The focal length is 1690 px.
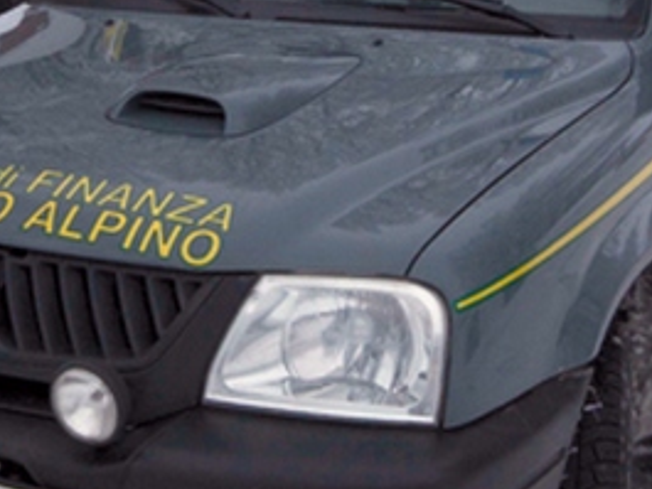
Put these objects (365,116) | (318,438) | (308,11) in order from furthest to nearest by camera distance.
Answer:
(308,11) > (365,116) > (318,438)

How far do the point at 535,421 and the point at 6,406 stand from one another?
835 mm

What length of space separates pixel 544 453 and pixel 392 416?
0.89 feet

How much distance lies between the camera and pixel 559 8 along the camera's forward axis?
3.63 meters

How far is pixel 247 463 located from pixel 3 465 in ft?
1.38

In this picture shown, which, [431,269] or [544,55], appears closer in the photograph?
[431,269]

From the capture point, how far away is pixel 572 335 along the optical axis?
2.81m

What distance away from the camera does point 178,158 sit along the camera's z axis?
9.38ft

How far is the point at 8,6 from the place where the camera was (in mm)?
6926

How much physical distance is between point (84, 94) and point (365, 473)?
110cm

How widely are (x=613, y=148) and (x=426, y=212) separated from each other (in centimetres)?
55

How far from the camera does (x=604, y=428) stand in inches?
115

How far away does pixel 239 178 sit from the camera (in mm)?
2768

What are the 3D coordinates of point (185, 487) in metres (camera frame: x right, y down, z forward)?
(-0.21, 0.36, 2.50)

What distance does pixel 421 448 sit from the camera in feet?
8.27

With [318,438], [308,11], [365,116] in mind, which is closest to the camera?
[318,438]

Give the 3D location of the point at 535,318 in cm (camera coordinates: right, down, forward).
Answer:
(33, 12, 272)

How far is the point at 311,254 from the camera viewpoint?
259 cm

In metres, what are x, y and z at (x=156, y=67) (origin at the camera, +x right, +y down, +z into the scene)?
(-0.34, -0.36, 3.36)

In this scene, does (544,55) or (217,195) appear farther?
(544,55)

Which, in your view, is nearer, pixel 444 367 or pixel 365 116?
pixel 444 367

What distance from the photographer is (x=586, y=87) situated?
328 cm

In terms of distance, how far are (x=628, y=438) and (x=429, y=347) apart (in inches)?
23.8
